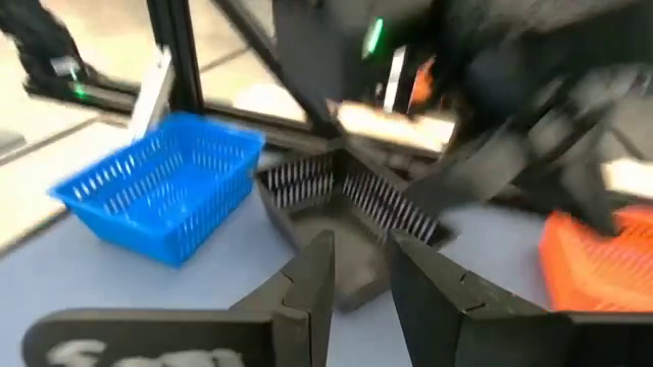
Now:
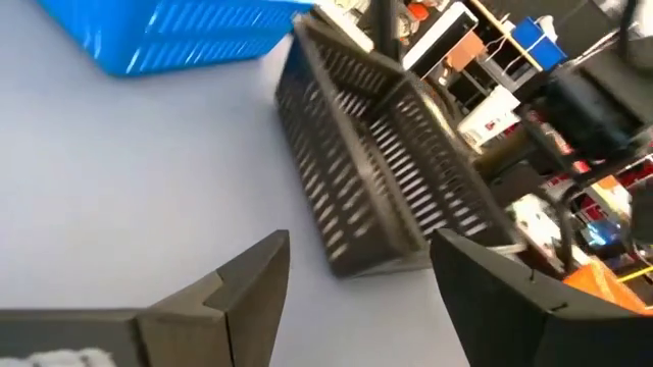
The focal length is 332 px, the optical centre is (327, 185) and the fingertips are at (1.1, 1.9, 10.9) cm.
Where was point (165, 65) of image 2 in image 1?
[202, 237]
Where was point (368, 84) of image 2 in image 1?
[322, 164]
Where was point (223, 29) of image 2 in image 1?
[220, 202]
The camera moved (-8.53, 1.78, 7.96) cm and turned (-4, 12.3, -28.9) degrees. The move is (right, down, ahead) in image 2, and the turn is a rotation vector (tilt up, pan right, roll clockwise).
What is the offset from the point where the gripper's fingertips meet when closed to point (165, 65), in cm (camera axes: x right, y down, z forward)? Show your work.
Match in image 1: (202, 237)
Lens distortion: small
Corrected for the turn = (202, 237) rotated by (4, -12.3, 28.9) degrees = (110, 126)
Parallax in y = 126 - 65 = 61 px
Pixels from centre = 126 - 185 = -59 px
Depth = (focal length * move down - pixels from centre * move ahead) / parallax = (332 * 1.78 - (-59) * 7.96) / 61 = (590.96 - (-469.64)) / 61 = 1060.6 / 61 = 17.4 cm
Right of the camera = (x - centre x) * depth / focal length = (165 - 327) * 17.4 / 332 = -8.5 cm
Down from the camera = (y - centre y) * depth / focal length = (65 - 185) * 17.4 / 332 = -6.3 cm
Offset = (right, down, depth) - fingertips = (-8.5, -6.3, 17.4) - (1.1, 1.9, 10.9) = (-9.6, -8.2, 6.5) cm
Would the fingertips close on that exact spot? no
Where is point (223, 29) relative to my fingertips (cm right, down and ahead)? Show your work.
Match in image 1: (220, 202)
Lens distortion: small
Corrected for the turn = (220, 202) rotated by (4, -12.3, 28.9) degrees = (148, 102)
Parallax in x = 148 - 223 = -75 px
Pixels from centre = 148 - 327 = -179 px
Depth = (focal length * move right - pixels from centre * move ahead) / parallax = (332 * (-8.53) - (-179) * 7.96) / (-75) = (-2831.96 - (-1424.84)) / (-75) = -1407.12 / (-75) = 18.8 cm
Right of the camera = (x - centre x) * depth / focal length = (223 - 327) * 18.8 / 332 = -5.9 cm
Down from the camera = (y - centre y) * depth / focal length = (29 - 185) * 18.8 / 332 = -8.8 cm
Offset = (right, down, depth) - fingertips = (-5.9, -8.8, 18.8) - (1.1, 1.9, 10.9) = (-7.0, -10.7, 7.9) cm
Would the fingertips close on that exact spot? no
